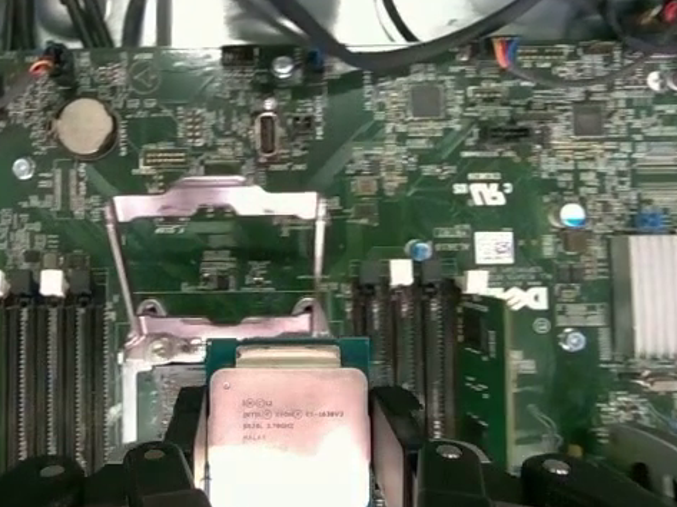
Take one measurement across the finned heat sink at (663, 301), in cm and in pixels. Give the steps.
Physical size ≈ 4.1 cm
Opposite edges: (663, 235), (663, 357)
Size in pixels = 357 - 235 = 122 px
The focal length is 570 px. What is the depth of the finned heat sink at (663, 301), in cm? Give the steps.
Depth = focal length · physical size / size in pixels = 570 · 4.1 / 122 = 19.2 cm
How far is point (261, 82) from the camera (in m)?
0.207
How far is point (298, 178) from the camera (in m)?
0.204
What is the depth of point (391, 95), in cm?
20.6
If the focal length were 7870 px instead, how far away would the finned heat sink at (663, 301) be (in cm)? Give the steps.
Depth = focal length · physical size / size in pixels = 7870 · 4.1 / 122 = 264.5 cm
